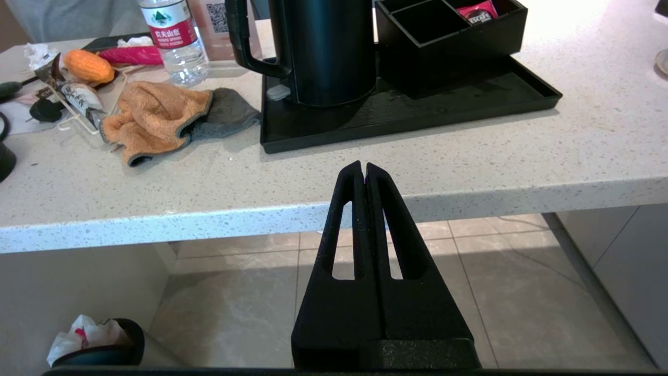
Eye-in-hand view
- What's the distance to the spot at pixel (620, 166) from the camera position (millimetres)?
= 335
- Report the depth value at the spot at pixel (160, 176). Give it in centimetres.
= 39.4
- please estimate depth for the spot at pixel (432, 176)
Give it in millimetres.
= 351
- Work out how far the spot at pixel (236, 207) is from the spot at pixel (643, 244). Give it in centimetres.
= 114.8
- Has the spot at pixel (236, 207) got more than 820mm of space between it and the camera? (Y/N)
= N
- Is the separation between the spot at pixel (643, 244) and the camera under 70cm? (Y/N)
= N
